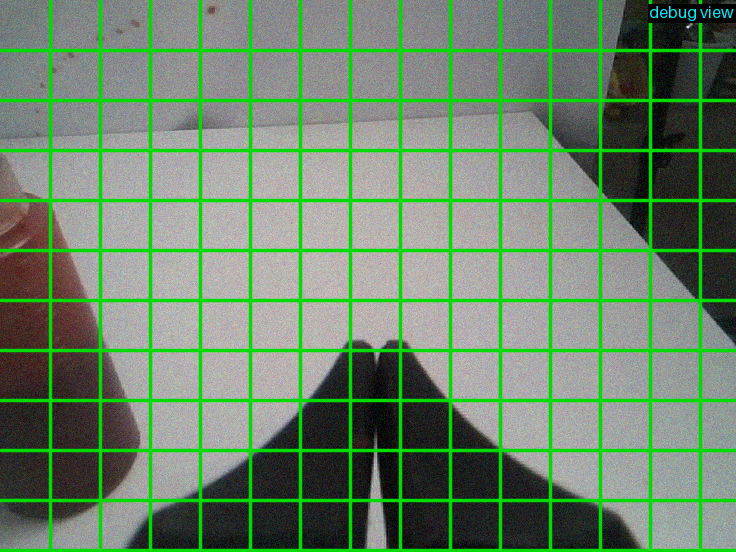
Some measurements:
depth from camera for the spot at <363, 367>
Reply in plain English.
The camera sees the spot at <363, 367> at a depth of 10.3 cm.

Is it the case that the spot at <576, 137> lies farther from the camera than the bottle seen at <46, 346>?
Yes.

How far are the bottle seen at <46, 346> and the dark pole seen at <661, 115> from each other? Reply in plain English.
From the bottle seen at <46, 346> to the dark pole seen at <661, 115> it is 76.9 cm.

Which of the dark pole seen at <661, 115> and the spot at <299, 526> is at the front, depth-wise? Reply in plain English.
Of the two, the dark pole seen at <661, 115> and the spot at <299, 526>, the one nearest the camera is the spot at <299, 526>.

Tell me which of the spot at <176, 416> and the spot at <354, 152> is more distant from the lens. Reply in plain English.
Of the spot at <176, 416> and the spot at <354, 152>, the one sitting further away is the spot at <354, 152>.

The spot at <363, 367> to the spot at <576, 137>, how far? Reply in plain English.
The straight-line distance between the spot at <363, 367> and the spot at <576, 137> is 70.9 cm.

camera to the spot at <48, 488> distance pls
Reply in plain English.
The range from the camera to the spot at <48, 488> is 26.7 cm.

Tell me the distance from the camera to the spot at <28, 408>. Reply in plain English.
Seen from the camera, the spot at <28, 408> lies at a depth of 24.3 cm.

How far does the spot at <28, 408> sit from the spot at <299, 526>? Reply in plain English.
The straight-line distance between the spot at <299, 526> and the spot at <28, 408> is 23.8 cm.

